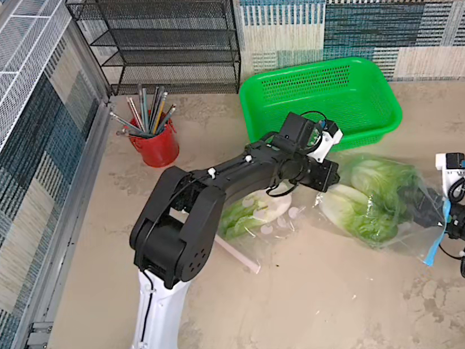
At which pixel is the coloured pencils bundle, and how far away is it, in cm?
(156, 119), 102.4 cm
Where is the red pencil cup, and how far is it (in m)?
(160, 150), 1.060 m
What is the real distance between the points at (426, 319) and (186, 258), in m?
0.53
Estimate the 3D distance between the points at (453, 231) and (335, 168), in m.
0.25
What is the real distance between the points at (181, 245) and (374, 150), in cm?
62.9
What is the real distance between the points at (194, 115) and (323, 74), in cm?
36.5
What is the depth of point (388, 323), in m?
0.83
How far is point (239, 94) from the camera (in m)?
1.09
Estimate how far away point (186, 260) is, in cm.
53.5
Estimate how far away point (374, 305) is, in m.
0.85
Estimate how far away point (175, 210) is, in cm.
59.7
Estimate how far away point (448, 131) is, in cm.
112.7
